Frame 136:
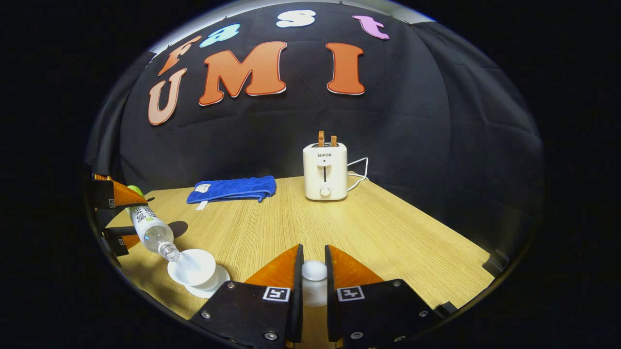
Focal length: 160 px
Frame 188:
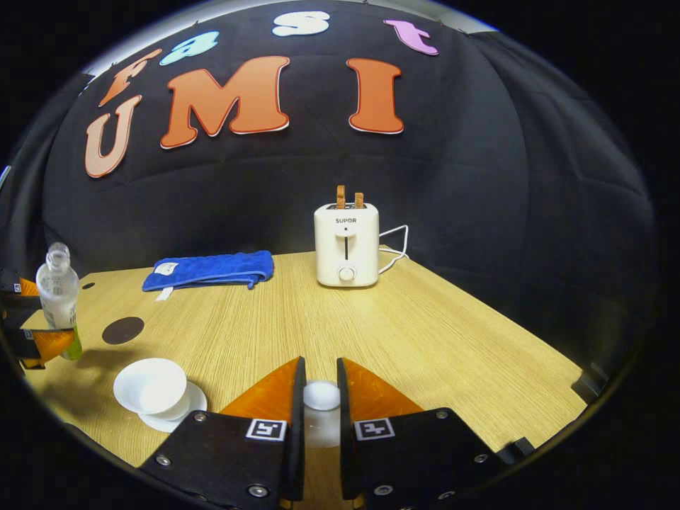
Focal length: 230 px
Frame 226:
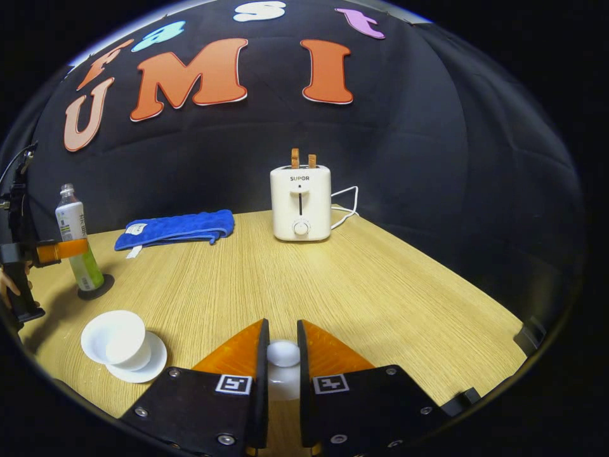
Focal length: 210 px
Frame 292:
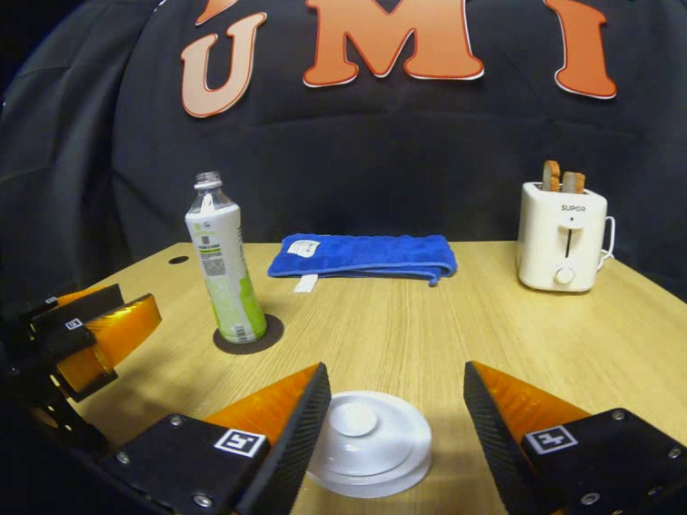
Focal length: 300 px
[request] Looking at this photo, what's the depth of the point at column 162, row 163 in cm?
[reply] 71.8
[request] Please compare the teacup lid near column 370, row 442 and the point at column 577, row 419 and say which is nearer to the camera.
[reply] point at column 577, row 419
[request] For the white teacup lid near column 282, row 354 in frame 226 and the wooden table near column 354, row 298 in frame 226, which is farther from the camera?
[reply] wooden table
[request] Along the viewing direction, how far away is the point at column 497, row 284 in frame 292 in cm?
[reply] 44.5
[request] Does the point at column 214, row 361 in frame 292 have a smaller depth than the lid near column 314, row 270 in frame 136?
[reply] No.
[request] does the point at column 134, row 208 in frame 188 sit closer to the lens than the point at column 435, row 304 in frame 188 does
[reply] No.
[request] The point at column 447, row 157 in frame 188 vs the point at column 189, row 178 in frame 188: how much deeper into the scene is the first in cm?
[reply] 13.0
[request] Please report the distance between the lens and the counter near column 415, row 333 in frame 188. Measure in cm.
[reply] 30.1
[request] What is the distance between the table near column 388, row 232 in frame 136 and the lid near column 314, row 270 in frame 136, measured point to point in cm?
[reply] 23.7
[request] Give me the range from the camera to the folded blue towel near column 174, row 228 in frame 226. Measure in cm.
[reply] 47.5
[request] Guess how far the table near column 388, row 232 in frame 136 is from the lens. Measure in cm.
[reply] 27.9
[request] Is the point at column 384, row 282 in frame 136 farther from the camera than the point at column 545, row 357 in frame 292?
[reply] No.
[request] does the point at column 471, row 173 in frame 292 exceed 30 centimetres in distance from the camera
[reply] Yes.
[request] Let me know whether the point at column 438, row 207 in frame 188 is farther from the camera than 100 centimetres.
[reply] No.
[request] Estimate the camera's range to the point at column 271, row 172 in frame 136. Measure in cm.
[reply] 70.2
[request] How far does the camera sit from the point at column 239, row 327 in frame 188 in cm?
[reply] 32.4
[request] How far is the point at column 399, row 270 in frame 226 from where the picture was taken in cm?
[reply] 32.1
